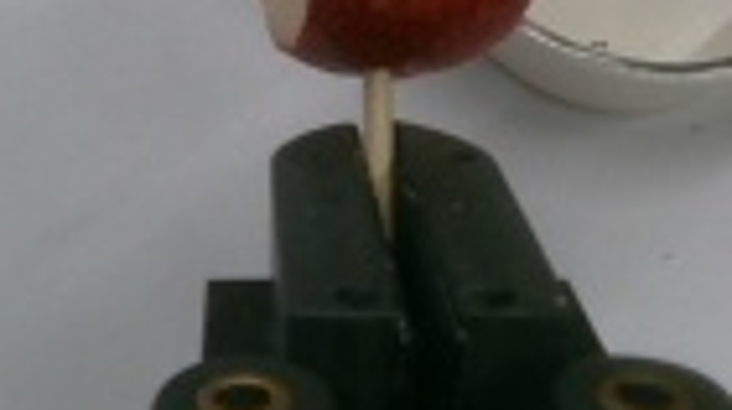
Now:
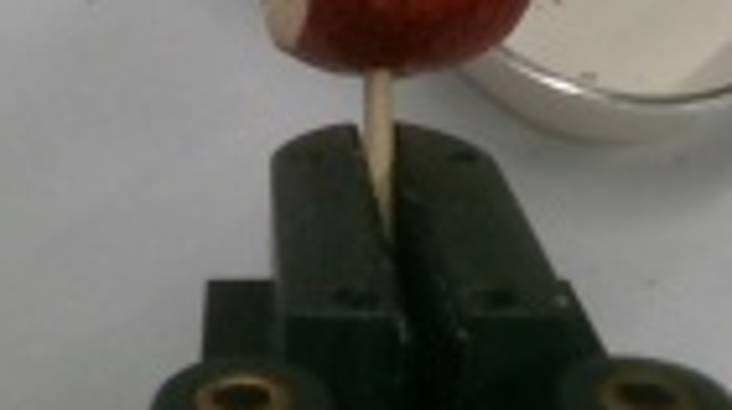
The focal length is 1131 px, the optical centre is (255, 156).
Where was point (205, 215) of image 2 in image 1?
[211, 194]
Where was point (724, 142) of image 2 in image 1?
out of view
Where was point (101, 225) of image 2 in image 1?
[101, 202]
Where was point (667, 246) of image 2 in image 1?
[683, 219]
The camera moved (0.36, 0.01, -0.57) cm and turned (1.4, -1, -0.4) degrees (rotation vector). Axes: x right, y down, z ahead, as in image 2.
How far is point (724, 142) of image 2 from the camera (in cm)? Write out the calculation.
Same point in image 1: out of view, so can't triangulate
Depth by eye ≈ 18.0 cm
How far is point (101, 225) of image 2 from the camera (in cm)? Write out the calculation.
Same point in image 1: (101, 202)
Lens distortion: small
Without the rotation = (101, 202) rotated by (-1.4, 1, 0.4) degrees = (120, 229)
Disparity in x = 120 − 101 = 19 px
Pixels from centre = 120 − 255 = -135 px
Depth = (focal length × move right − pixels from centre × move ahead) / disparity = (1131 × 0.36 − (-135) × (-0.57)) / 19 = (407.16 − 76.95) / 19 = 330.21 / 19 = 17.4 cm
